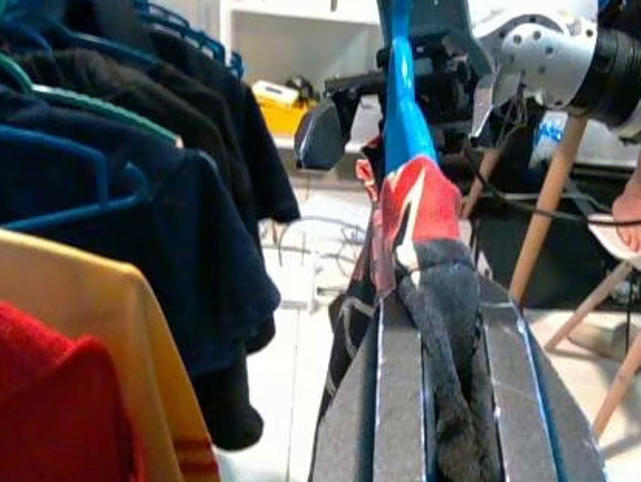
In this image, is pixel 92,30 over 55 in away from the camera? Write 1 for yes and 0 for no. 0
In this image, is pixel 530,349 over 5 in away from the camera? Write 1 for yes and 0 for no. 0
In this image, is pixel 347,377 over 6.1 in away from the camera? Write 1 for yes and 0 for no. 0
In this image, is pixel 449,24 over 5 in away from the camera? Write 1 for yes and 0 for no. 1
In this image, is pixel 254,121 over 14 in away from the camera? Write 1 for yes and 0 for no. 1
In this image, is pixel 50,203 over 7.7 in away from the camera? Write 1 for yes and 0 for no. 1
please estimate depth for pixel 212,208 19.3 in
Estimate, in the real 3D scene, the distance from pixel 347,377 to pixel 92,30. 24.2 in
